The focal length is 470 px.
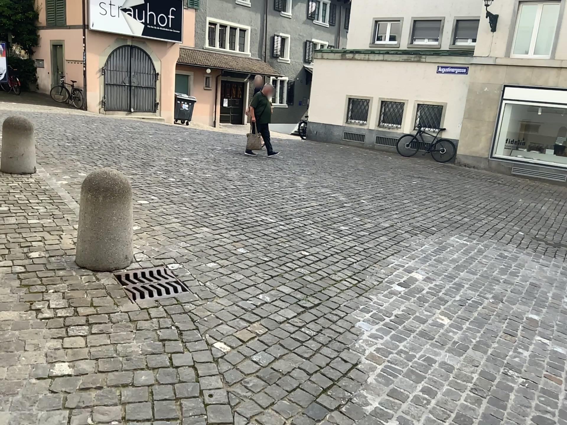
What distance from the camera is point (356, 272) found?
4.09 m

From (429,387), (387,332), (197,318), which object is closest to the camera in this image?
(429,387)

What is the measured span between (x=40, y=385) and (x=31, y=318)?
621mm

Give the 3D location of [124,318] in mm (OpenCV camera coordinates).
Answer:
(-880, 603, 2688)

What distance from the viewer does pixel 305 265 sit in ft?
13.3

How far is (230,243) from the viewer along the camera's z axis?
4.30 meters

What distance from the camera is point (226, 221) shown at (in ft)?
16.3

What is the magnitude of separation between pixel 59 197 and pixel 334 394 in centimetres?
381

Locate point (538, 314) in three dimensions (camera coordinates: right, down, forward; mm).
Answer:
(2142, 840, 3908)

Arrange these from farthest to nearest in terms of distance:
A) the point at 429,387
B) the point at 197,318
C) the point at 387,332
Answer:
the point at 387,332, the point at 197,318, the point at 429,387

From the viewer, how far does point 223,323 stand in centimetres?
280

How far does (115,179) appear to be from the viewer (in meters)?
3.30

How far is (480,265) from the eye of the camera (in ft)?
16.3

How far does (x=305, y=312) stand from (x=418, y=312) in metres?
0.91

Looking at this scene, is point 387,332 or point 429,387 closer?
point 429,387

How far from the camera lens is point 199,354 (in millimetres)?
2438

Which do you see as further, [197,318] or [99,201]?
[99,201]

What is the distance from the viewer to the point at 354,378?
2.47 m

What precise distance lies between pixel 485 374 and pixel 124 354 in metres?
2.02

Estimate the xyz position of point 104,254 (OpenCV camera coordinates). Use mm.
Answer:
(-1233, 295, 3338)

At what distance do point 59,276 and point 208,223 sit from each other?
6.01 feet

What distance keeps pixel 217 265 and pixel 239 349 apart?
4.10ft
